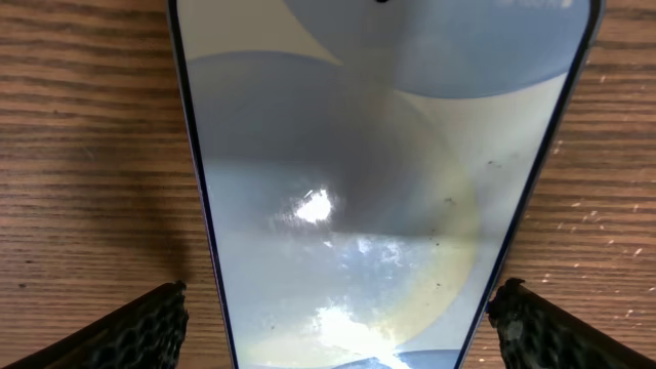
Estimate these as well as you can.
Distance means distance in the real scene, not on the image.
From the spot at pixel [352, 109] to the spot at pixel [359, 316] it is 0.06 m.
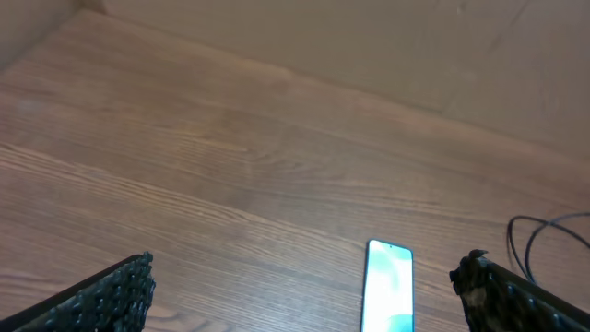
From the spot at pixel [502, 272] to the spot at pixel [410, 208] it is 0.49 m.
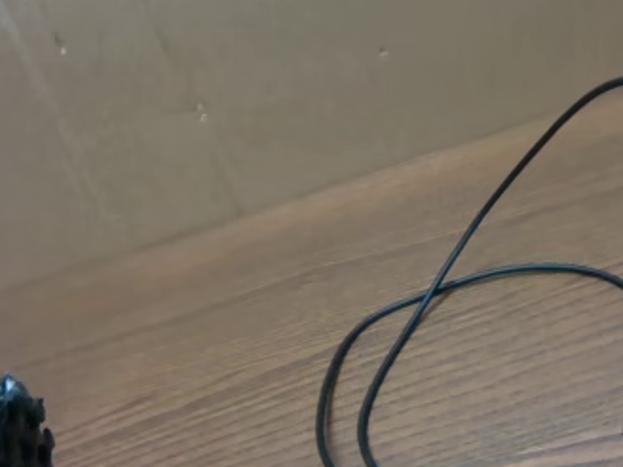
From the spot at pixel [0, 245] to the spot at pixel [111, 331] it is 0.24 m.
